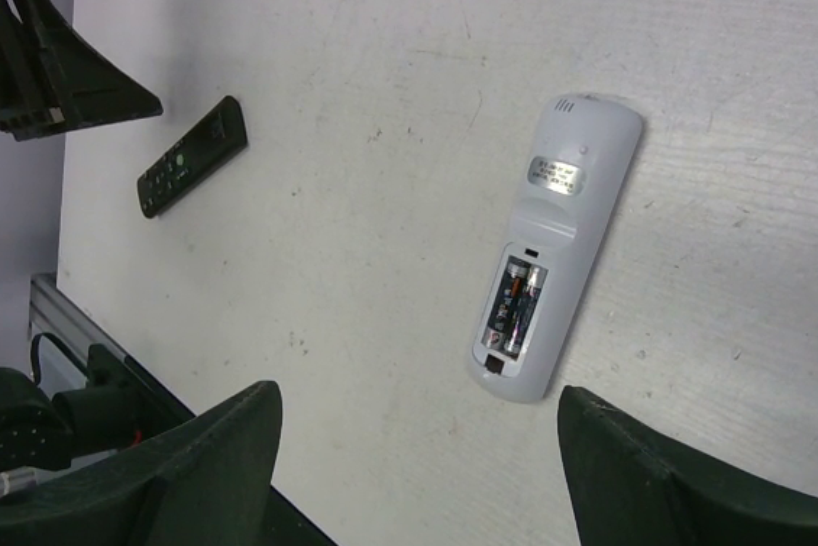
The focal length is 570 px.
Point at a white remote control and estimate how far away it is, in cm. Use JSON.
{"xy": [587, 135], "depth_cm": 23.5}
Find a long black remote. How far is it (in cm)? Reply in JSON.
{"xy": [217, 138], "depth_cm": 41.6}
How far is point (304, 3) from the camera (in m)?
0.37
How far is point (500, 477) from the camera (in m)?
0.30
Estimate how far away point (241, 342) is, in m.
0.44
